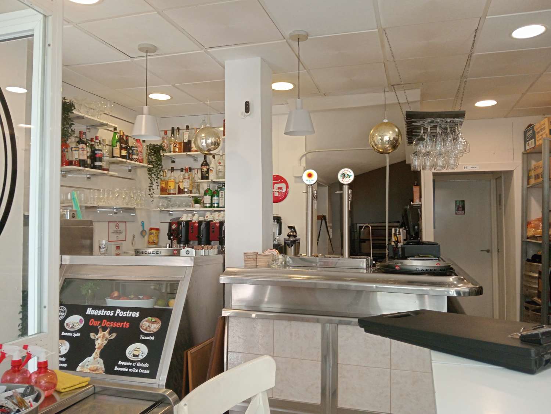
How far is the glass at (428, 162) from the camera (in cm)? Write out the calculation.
Edges: (428, 152), (428, 170)
Actual size: about 15.6 cm
Size in the image = 170 - 152 = 18 px
Focal length: about 450 px
Distance = focal length * actual size / size in the image = 450 * 15.6 / 18 = 390.0 cm
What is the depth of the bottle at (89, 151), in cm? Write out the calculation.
Edges: (86, 132), (89, 167)
Actual size: about 31.1 cm
Size in the image = sqrt((89 - 86)^2 + (167 - 132)^2) = 35 px
Distance = focal length * actual size / size in the image = 450 * 31.1 / 35 = 399.9 cm
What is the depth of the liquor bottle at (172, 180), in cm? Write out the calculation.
Edges: (171, 167), (171, 194)
Actual size: about 30.3 cm
Size in the image = 194 - 167 = 27 px
Distance = focal length * actual size / size in the image = 450 * 30.3 / 27 = 505.0 cm
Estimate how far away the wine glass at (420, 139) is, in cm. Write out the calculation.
Edges: (422, 126), (422, 153)
Actual size: about 17.9 cm
Size in the image = 153 - 126 = 27 px
Distance = focal length * actual size / size in the image = 450 * 17.9 / 27 = 298.3 cm
